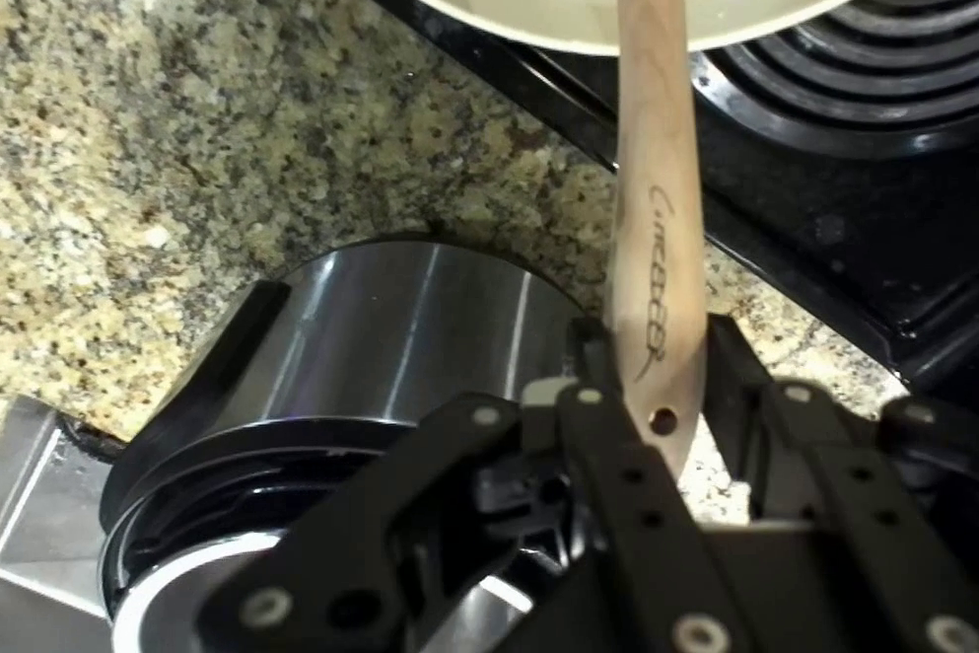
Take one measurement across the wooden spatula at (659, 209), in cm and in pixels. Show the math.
Physical size ≈ 1.9 cm
Edges: (616, 209), (700, 209)
Apparent size = 700 - 616 = 84 px
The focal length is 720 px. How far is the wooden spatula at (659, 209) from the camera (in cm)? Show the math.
Distance = focal length * physical size / apparent size = 720 * 1.9 / 84 = 16.3 cm
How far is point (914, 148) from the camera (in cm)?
32.0
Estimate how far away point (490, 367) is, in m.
0.316
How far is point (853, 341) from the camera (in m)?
0.375
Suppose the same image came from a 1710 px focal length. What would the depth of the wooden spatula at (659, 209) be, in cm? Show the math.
Distance = focal length * physical size / apparent size = 1710 * 1.9 / 84 = 38.7 cm
